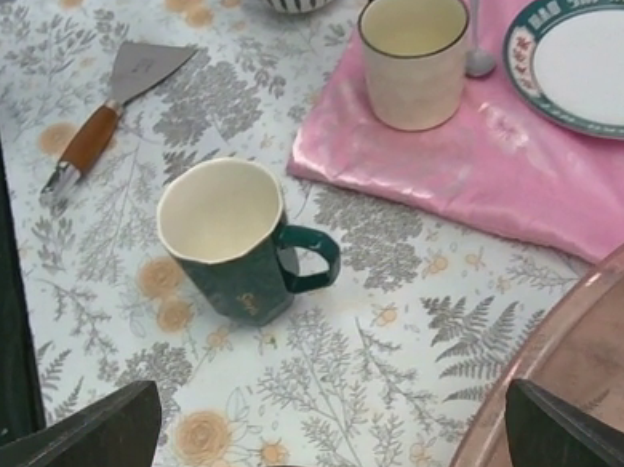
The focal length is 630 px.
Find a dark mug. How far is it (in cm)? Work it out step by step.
Position in the image: (224, 227)
Edges: (189, 169), (292, 298)
Size in pixels = sqrt((292 - 189)^2 + (298 - 169)^2) = 165 px
Actual size ≈ 11.5 cm
Depth = focal length * actual size / size in pixels = 630 * 11.5 / 165 = 43.9 cm
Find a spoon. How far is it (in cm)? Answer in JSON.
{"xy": [480, 64], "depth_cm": 56.6}
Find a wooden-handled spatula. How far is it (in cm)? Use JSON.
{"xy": [141, 64], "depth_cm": 64.6}
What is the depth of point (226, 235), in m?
0.418
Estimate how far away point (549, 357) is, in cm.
28.0
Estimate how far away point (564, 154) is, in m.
0.511
